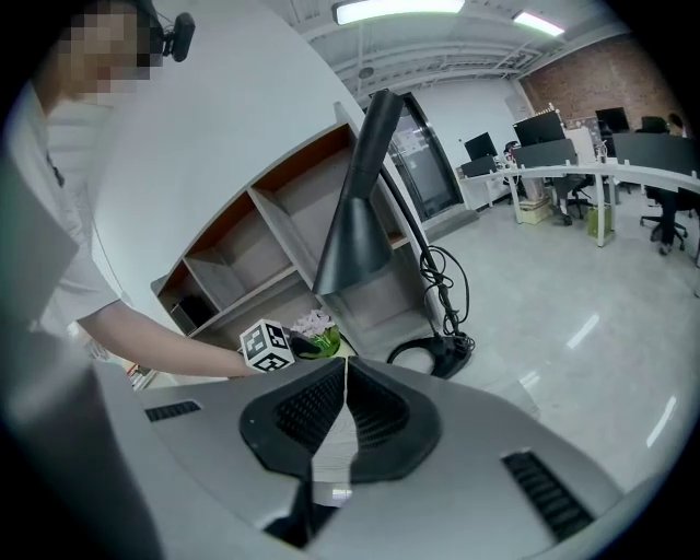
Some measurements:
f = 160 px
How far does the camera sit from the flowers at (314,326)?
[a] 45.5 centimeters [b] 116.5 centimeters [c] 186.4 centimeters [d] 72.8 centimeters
[a] 45.5 centimeters
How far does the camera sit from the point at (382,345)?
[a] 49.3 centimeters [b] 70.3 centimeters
[a] 49.3 centimeters
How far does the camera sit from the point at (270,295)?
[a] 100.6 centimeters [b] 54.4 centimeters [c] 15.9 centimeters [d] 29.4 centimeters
[b] 54.4 centimeters
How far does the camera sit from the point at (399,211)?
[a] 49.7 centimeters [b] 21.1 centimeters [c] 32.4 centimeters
[c] 32.4 centimeters
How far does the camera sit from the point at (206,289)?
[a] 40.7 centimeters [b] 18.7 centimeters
[a] 40.7 centimeters
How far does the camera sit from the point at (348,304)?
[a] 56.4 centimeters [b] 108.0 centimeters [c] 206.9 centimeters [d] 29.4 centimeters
[a] 56.4 centimeters
